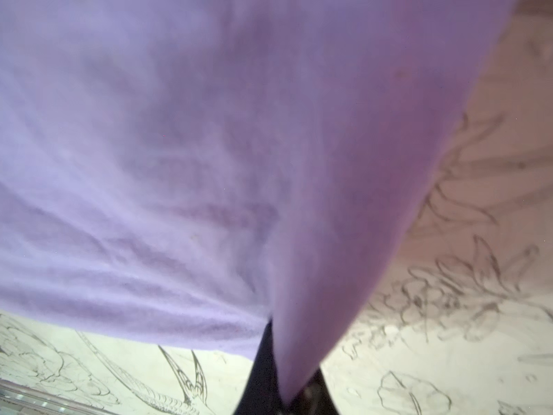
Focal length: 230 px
How far away does the point at (x=260, y=380) sit from the point where this was shot?
Looking through the camera, the point at (x=260, y=380) is about 6.7 cm away.

How far away does the point at (x=228, y=328) sit from the point where this was shot?
Looking through the camera, the point at (x=228, y=328) is about 11.3 cm away.

How far away does the point at (x=399, y=249) sit from the point where this was shot?
Looking through the camera, the point at (x=399, y=249) is about 7.5 cm away.

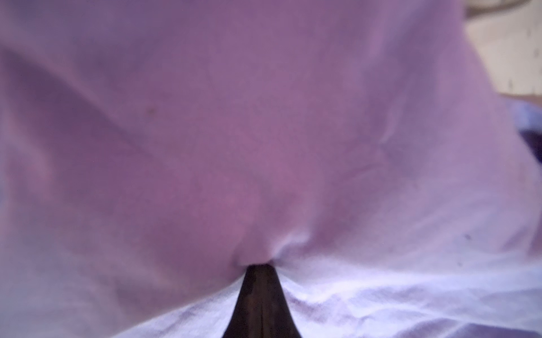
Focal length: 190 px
How far away does the point at (x=219, y=320) sit from the point where this was shot?
Looking through the camera, the point at (x=219, y=320) is about 10.2 cm away.

How far away does the point at (x=163, y=317) sit from the point where this was shot?
Looking through the camera, the point at (x=163, y=317) is about 9.7 cm away.

How far away does the point at (x=367, y=321) sit from the point where this was shot?
Looking through the camera, the point at (x=367, y=321) is about 11.4 cm away.

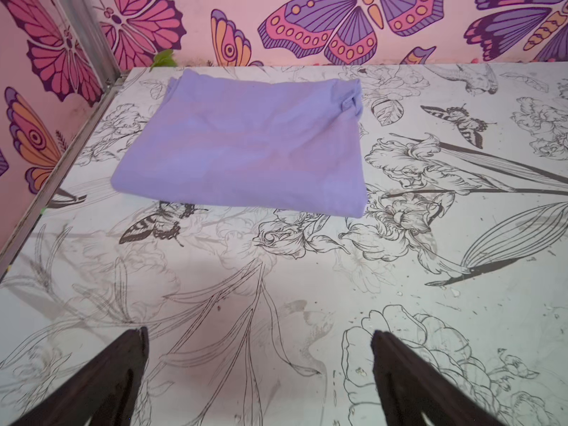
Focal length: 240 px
How far away does the point at (x=175, y=326) sit from the point where this was shot?
Looking through the camera, the point at (x=175, y=326) is about 19.3 cm away.

How far away does the point at (x=209, y=306) sit from the point where this was shot?
Looking through the camera, the point at (x=209, y=306) is about 20.4 cm away.

How far away does the point at (x=106, y=360) sit from the point where this was shot?
Looking through the camera, the point at (x=106, y=360) is about 7.0 cm away.

